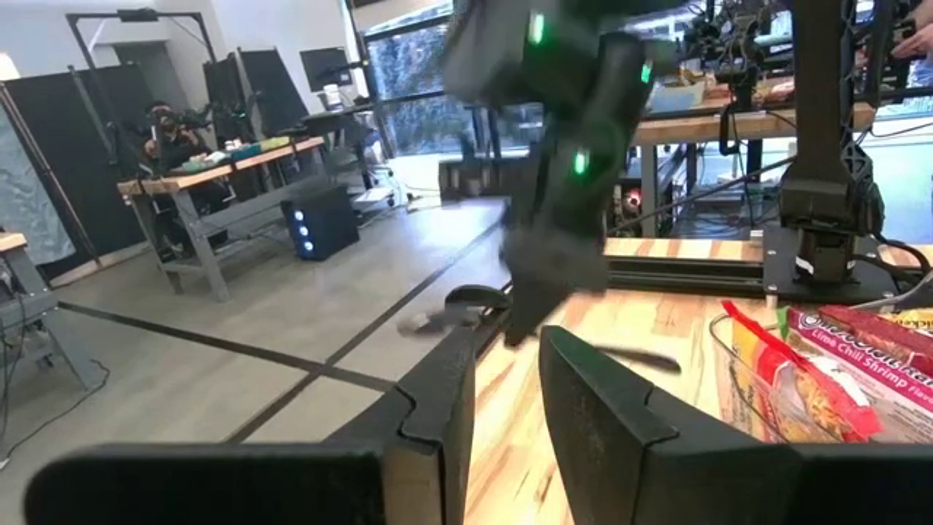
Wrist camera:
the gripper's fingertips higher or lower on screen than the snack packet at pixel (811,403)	higher
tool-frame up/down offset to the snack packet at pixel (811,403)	down: 11.7 centimetres
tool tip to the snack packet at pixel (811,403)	26.7 centimetres
